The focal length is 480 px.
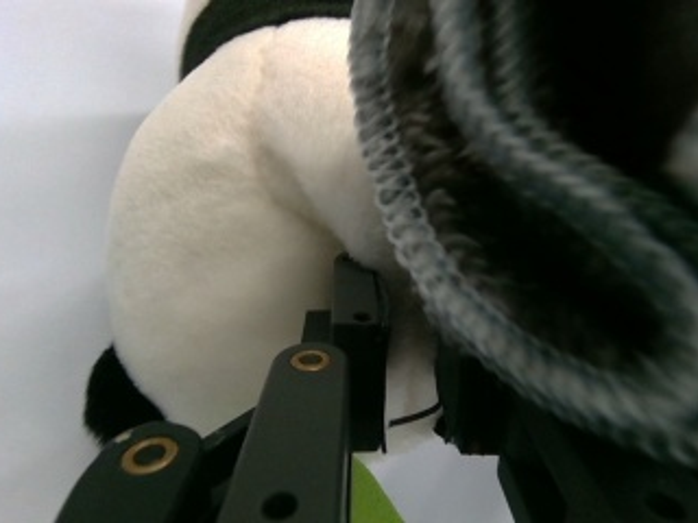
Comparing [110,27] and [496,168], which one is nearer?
[496,168]

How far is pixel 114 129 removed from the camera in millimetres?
227

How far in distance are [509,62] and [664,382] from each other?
49 mm

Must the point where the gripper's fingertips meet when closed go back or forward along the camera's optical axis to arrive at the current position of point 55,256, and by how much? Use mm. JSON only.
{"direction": "forward", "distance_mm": 66}

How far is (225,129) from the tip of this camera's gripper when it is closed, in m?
0.06

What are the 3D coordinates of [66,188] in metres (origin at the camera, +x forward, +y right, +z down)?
(0.197, -0.116, -0.030)

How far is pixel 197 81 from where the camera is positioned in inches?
4.89

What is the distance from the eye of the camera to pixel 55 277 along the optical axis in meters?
0.17

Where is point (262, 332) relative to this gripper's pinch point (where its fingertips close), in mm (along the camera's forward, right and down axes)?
(3, -34, 10)

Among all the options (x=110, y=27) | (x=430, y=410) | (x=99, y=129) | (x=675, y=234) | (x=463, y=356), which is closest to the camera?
(x=675, y=234)

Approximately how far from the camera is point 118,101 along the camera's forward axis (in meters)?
0.24

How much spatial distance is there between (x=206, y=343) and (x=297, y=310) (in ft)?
0.09

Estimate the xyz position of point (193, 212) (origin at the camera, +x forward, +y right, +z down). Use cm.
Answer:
(11.5, -3.7, -1.2)

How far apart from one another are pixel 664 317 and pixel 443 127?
0.04m

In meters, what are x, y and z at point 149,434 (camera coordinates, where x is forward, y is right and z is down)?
(0.064, -0.027, 0.023)

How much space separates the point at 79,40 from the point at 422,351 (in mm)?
248

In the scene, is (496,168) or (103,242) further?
(103,242)

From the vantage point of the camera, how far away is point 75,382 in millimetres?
161

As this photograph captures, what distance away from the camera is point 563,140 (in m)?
0.07

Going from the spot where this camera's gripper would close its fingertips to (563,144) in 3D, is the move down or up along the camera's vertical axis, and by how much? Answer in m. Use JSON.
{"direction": "up", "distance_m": 0.024}

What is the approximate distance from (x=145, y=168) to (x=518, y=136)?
0.09 m

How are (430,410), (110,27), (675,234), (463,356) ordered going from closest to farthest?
1. (675,234)
2. (463,356)
3. (430,410)
4. (110,27)

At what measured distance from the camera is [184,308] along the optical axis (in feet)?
0.39

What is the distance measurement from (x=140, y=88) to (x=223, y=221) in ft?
0.59

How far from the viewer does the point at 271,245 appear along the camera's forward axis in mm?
112

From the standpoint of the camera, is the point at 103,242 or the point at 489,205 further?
the point at 103,242

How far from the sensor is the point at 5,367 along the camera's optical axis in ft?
0.50
